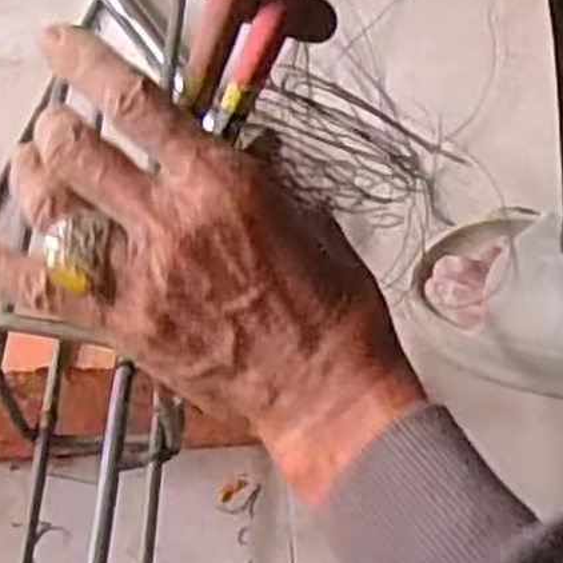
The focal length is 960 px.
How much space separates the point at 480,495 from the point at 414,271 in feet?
1.09

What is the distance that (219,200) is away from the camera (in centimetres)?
30.0

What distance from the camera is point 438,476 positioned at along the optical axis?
287 millimetres

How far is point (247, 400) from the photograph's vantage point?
0.32 meters

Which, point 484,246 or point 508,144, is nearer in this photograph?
point 484,246

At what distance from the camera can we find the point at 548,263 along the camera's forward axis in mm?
581

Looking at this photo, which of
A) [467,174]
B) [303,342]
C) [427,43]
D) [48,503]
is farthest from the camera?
[427,43]

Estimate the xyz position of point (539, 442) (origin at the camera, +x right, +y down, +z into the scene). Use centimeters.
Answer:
(15.5, 9.7, 58.8)

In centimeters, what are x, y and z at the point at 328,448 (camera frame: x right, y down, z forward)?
(1.5, 5.4, 30.9)

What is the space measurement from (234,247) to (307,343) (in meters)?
0.04

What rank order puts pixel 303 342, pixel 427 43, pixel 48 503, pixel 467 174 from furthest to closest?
pixel 427 43 → pixel 467 174 → pixel 48 503 → pixel 303 342

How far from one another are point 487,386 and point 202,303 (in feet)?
1.09

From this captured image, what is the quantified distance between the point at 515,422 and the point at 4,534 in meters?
0.31

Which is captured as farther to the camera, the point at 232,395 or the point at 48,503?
the point at 48,503

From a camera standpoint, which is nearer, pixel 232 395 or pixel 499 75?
pixel 232 395

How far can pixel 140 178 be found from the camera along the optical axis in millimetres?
308

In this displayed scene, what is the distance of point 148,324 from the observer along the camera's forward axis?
0.32m

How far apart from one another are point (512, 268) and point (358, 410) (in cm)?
30.7

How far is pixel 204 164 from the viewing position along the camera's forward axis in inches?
11.84

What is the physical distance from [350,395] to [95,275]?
91 mm

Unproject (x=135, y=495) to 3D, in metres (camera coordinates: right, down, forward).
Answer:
(-0.086, 0.126, 0.560)

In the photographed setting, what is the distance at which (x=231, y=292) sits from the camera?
308 millimetres

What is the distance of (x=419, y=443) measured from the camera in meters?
0.29
